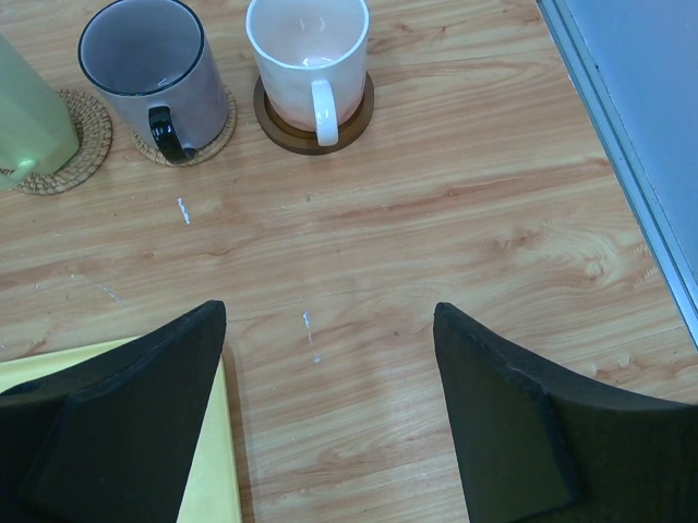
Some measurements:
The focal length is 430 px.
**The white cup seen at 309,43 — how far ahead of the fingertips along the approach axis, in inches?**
around 10.7 in

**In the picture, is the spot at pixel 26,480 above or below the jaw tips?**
below

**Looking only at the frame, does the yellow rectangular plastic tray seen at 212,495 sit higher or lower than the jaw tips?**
lower

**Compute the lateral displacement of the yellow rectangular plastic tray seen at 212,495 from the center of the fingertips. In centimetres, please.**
left: 8.9 cm

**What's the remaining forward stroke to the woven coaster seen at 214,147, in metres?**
around 0.235 m

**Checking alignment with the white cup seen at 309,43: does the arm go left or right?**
left

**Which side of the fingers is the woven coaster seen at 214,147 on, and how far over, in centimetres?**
left: 11.0 cm

